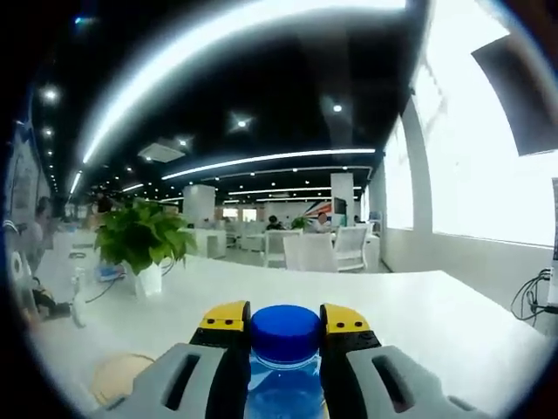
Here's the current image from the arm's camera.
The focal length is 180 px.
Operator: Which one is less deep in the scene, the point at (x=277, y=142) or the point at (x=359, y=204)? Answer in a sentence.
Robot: The closer one is the point at (x=277, y=142).
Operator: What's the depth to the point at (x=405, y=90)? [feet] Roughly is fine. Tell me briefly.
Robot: Roughly 6 ft from the viewpoint.
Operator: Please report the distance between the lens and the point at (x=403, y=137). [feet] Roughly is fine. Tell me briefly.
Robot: 8 ft or so.
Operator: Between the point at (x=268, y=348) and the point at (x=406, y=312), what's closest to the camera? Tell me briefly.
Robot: Closer: the point at (x=268, y=348)
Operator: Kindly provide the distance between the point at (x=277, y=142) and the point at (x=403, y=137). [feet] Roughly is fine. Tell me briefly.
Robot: Around 8 ft.
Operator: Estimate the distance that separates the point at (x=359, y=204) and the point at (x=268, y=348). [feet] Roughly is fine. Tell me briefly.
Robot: Around 19 ft, point to point.
